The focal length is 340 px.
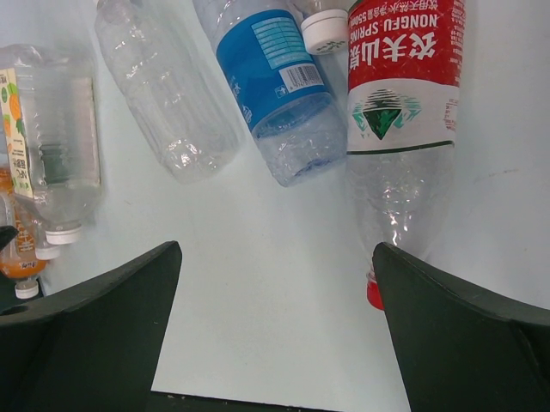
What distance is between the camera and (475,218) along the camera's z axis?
218 millimetres

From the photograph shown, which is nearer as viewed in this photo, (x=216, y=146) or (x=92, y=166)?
(x=216, y=146)

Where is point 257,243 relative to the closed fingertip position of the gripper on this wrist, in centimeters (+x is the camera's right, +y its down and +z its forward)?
(-1.9, 1.7, 17.1)

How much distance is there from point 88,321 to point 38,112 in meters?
0.365

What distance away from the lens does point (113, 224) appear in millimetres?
441

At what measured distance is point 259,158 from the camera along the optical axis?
0.303 m

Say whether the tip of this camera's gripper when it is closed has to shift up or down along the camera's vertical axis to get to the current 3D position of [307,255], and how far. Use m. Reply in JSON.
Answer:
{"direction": "down", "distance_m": 0.024}

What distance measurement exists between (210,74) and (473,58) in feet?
0.696

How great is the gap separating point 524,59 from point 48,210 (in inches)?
18.46

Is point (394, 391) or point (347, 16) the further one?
point (394, 391)

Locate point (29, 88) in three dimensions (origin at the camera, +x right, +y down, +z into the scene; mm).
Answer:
(-258, -124, 343)

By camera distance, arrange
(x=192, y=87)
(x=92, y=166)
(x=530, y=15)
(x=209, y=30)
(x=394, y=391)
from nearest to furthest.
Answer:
(x=530, y=15), (x=209, y=30), (x=394, y=391), (x=192, y=87), (x=92, y=166)

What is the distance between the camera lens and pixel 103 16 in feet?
1.044

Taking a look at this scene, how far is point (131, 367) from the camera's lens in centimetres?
10.1

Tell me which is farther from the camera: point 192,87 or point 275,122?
point 192,87

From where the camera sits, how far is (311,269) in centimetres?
29.4

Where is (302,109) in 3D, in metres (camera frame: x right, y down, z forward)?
(0.015, -0.064, 0.218)

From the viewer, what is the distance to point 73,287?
0.295ft

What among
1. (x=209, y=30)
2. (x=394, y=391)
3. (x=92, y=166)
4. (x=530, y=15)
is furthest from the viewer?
(x=92, y=166)

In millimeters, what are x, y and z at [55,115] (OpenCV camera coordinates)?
(-242, -101, 360)

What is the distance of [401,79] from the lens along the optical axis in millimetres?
172

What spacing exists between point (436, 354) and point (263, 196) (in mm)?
231

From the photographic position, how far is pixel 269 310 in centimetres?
32.8

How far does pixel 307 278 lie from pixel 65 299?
0.764ft

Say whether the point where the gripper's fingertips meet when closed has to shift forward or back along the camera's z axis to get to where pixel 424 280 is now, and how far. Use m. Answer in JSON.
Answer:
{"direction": "back", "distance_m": 0.053}

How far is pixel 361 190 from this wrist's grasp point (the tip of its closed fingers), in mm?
79

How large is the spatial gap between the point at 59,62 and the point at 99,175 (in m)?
0.140
